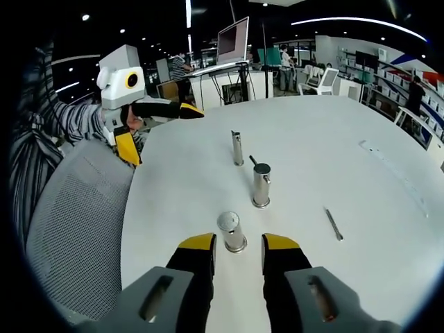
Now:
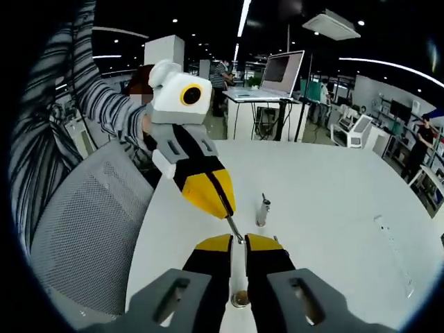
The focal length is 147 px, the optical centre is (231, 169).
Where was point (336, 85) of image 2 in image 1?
[297, 50]
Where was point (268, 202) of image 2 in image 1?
[240, 136]
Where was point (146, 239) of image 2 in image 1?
[132, 218]
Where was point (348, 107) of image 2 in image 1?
[313, 67]
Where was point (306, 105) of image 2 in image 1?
[269, 72]
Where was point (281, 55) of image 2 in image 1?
[228, 27]
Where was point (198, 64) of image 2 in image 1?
[155, 66]
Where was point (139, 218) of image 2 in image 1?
[122, 204]
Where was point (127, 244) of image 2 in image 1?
[116, 232]
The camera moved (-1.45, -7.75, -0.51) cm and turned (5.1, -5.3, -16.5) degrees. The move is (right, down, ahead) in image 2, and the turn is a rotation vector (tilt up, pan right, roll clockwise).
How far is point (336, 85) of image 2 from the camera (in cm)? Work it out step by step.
Match in image 1: (297, 50)
Lens distortion: too large to triangulate
Estimated depth ≈ 362.7 cm
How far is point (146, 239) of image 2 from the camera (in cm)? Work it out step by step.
Match in image 1: (132, 218)
Lens distortion: too large to triangulate
Estimated depth ≈ 22.0 cm
